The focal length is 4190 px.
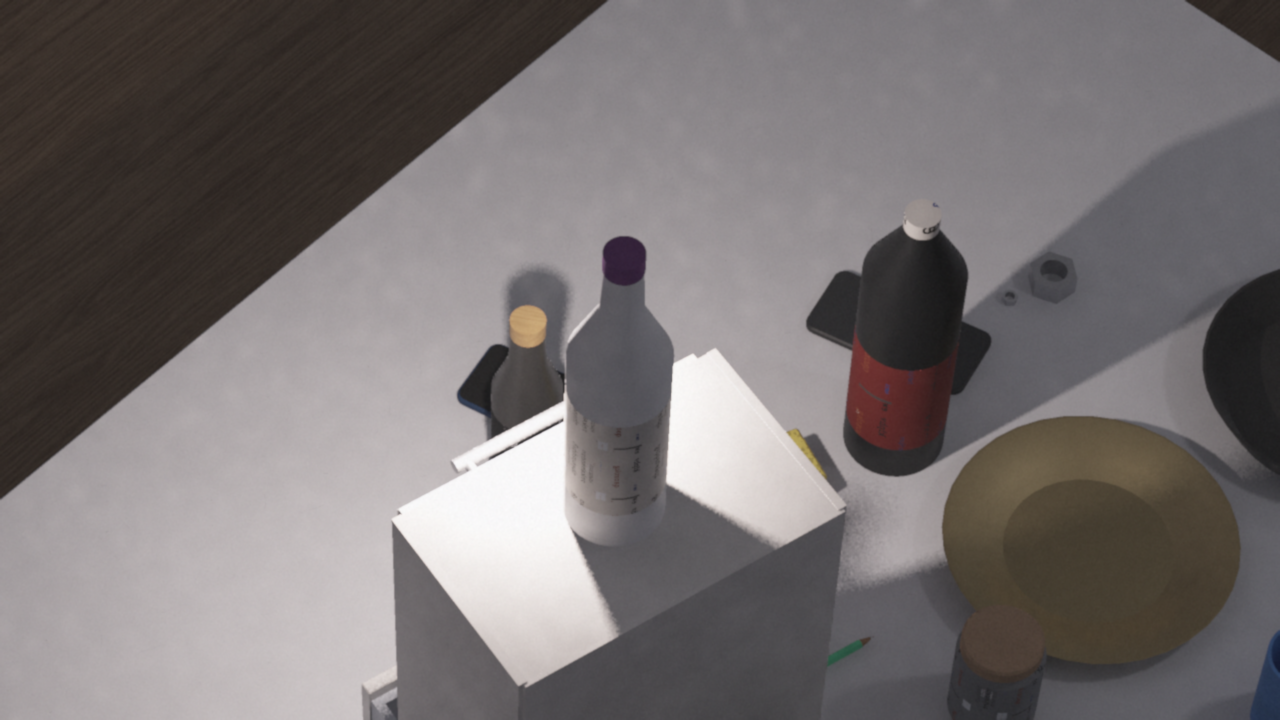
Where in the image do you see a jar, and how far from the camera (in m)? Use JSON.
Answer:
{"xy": [997, 666], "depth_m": 3.384}

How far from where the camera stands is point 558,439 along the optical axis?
122.76 inches

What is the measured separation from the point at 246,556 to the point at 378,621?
0.130 meters

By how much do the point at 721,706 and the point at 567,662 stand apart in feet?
0.767

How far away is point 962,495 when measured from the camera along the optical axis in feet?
11.765

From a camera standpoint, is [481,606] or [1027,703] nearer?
[481,606]

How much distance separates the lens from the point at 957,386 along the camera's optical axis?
3669 millimetres

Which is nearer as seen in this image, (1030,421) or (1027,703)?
(1027,703)

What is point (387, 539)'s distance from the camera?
3566mm

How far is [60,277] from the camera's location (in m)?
4.708

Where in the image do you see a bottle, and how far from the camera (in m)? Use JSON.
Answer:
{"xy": [905, 346], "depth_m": 3.468}

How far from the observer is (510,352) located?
3446 millimetres

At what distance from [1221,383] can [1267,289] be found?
102 millimetres

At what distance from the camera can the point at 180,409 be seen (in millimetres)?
3640

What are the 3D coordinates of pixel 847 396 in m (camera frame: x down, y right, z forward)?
(0.031, 0.178, 3.597)

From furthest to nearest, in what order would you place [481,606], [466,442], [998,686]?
[466,442], [998,686], [481,606]

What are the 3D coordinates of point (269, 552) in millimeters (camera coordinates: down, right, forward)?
(163, -314, 3555)

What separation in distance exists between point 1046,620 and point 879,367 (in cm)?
25.7

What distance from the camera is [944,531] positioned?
140.12 inches
